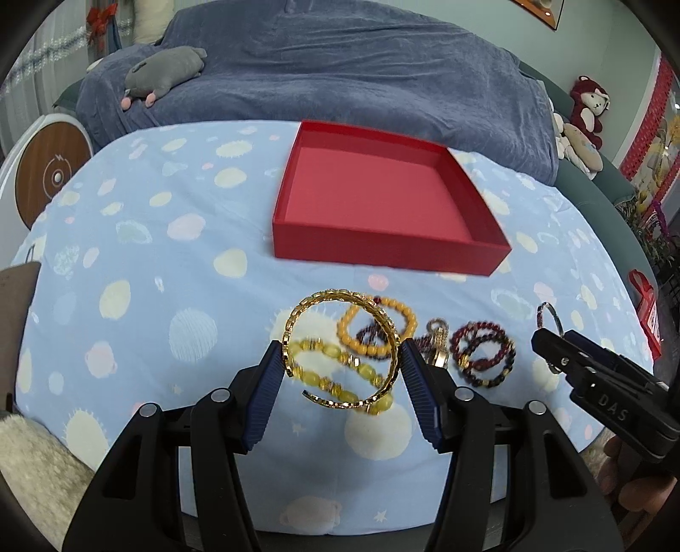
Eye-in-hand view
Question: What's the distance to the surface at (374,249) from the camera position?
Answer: 231 millimeters

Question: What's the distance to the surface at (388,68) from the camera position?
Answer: 906 millimeters

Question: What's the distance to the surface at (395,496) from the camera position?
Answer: 133 millimeters

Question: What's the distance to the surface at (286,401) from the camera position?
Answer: 168 millimeters

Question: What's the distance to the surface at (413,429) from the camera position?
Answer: 166 millimeters

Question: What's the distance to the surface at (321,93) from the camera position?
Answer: 753 millimeters

